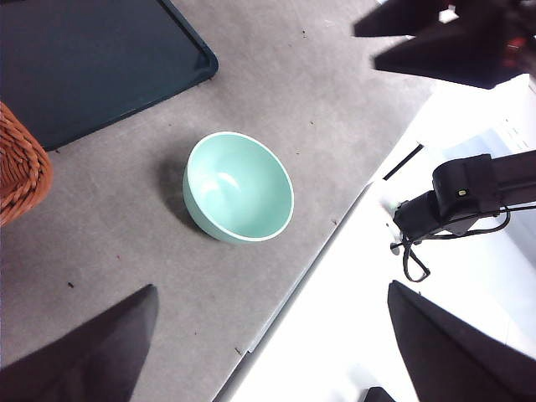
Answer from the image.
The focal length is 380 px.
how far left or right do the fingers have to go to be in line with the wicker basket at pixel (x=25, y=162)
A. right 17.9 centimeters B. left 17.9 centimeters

B

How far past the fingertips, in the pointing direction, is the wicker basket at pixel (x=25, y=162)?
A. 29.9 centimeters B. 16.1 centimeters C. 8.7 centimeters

B

